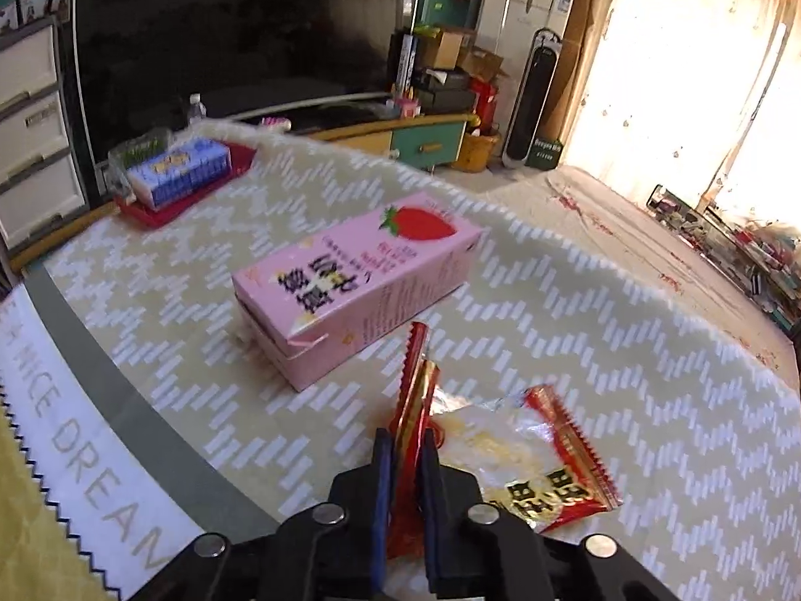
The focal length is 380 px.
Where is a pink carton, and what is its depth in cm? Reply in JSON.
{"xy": [321, 298], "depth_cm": 14.7}
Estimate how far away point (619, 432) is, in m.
0.17
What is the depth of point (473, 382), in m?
0.18
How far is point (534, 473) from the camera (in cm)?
13.0
